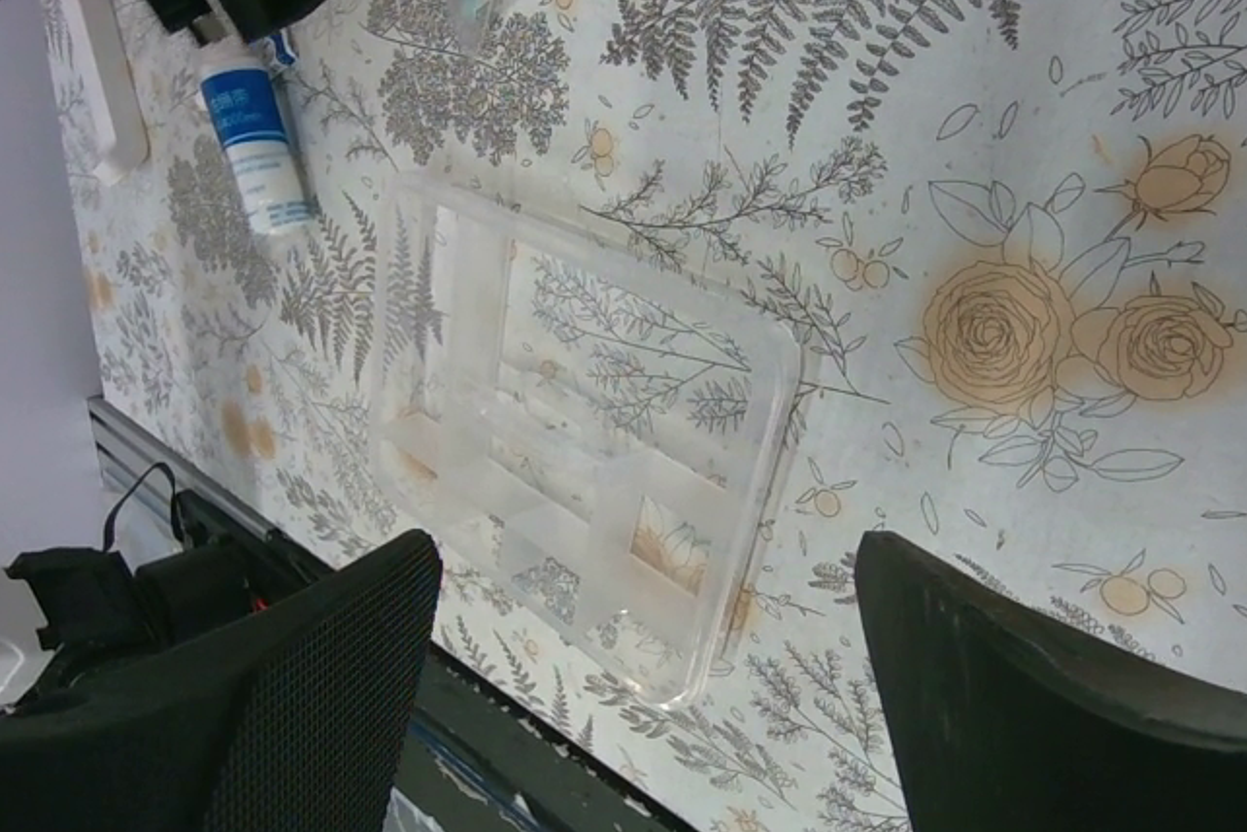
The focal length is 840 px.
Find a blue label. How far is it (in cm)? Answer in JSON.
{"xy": [241, 104], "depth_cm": 40.6}
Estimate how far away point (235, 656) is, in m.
0.086
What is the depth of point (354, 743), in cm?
10.6
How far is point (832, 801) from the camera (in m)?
0.305
